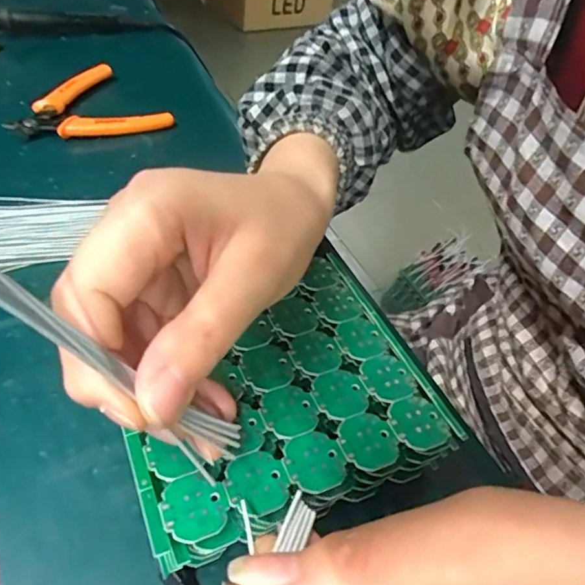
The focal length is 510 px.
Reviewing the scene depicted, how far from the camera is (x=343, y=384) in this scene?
21.0cm

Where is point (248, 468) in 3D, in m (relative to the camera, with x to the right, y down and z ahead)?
(-0.016, 0.062, 0.181)

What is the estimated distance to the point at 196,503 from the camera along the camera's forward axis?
170 millimetres

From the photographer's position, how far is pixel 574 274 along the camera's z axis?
23.5cm

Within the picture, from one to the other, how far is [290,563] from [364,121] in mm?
235

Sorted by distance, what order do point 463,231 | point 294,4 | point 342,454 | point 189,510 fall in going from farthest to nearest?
point 294,4 → point 463,231 → point 342,454 → point 189,510

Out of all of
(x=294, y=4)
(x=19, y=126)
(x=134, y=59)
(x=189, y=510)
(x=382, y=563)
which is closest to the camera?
(x=382, y=563)

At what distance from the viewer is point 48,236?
0.987 ft

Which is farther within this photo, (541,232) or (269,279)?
(541,232)

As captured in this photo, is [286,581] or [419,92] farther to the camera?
[419,92]

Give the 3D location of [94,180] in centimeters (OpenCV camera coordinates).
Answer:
(-14.0, -7.9, 35.0)

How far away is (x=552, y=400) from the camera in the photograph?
306mm

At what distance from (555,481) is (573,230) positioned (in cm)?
16.1

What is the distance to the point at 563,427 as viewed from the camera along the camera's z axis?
299 millimetres

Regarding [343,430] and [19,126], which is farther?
[19,126]

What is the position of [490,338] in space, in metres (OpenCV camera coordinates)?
(0.142, 0.033, 0.381)

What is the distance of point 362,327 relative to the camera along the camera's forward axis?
0.233 metres

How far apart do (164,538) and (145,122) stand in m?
0.324

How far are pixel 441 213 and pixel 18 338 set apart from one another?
1105mm

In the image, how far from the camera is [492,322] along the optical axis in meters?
0.386

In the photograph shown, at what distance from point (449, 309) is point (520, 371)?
0.123 m

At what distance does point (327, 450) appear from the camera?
0.622ft

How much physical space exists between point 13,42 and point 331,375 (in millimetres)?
466
